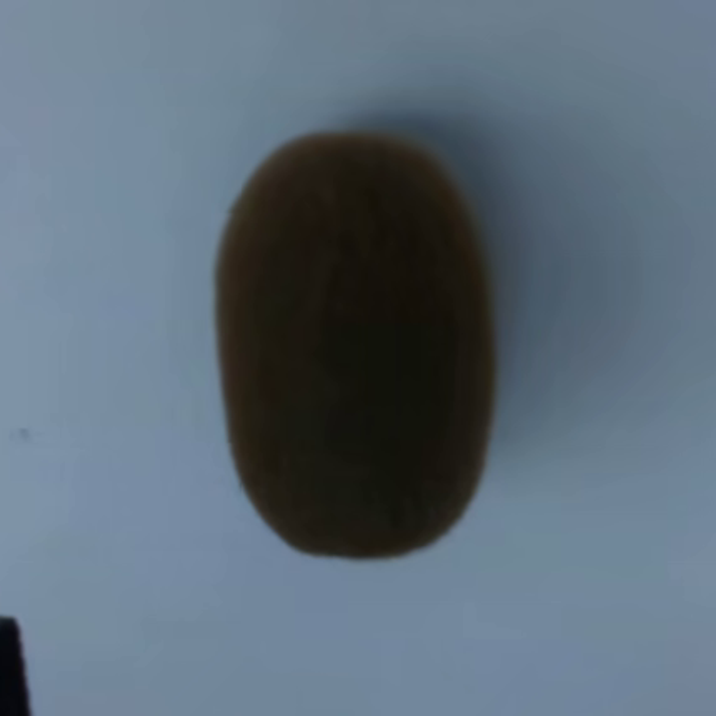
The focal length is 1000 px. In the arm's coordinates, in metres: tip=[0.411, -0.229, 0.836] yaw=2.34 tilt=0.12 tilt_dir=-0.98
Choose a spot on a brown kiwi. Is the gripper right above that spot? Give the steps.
Brown kiwi: at (357, 342)
Going straight down, the gripper lands at: (413, 442)
Offset right in the image ≈ -0.011 m
Offset up in the image ≈ 0.018 m
Image right, in the arm's axes = (cos(yaw), sin(yaw)) = (cos(2.34), sin(2.34)) = (-0.696, 0.718)
Image up, in the arm's axes = (-sin(yaw), cos(yaw)) = (-0.718, -0.696)
Move = offset right × image right + offset up × image up = -0.011 × (-0.696, 0.718) + 0.018 × (-0.718, -0.696) = (-0.005, -0.020) m
New position = tip + move = (0.411, -0.229) + (-0.005, -0.020) = (0.406, -0.249) m
Length of the move = √((-0.005)² + (-0.020)²) = 0.021 m
Lined up (within 0.02 m)? 0.021 ≥ 0.02, so no
